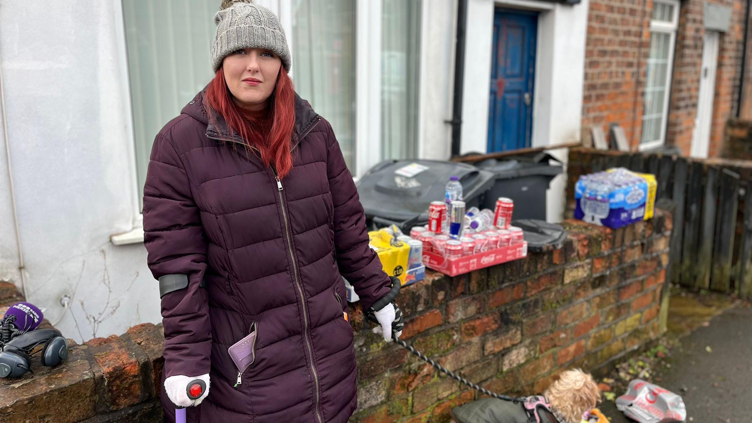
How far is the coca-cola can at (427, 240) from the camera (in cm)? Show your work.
Edge pixels: (427, 230), (427, 251)
Physical size ≈ 10.7 cm
Size in the image = 251 - 230 = 21 px
Focal length ≈ 580 px
Depth = focal length · physical size / size in the image = 580 · 10.7 / 21 = 295.5 cm
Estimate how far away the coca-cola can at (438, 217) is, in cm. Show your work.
Edge pixels: (438, 200), (437, 234)
Physical size ≈ 17.2 cm
Size in the image = √((438 - 437)² + (234 - 200)²) = 34 px
Depth = focal length · physical size / size in the image = 580 · 17.2 / 34 = 293.4 cm
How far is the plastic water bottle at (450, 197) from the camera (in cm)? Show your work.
Edge pixels: (449, 178), (451, 221)
Physical size ≈ 24.6 cm
Size in the image = √((451 - 449)² + (221 - 178)²) = 43 px
Depth = focal length · physical size / size in the image = 580 · 24.6 / 43 = 331.8 cm
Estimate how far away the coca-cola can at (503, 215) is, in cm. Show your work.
Edge pixels: (506, 197), (500, 228)
Physical size ≈ 17.5 cm
Size in the image = √((506 - 500)² + (228 - 197)²) = 32 px
Depth = focal length · physical size / size in the image = 580 · 17.5 / 32 = 317.2 cm
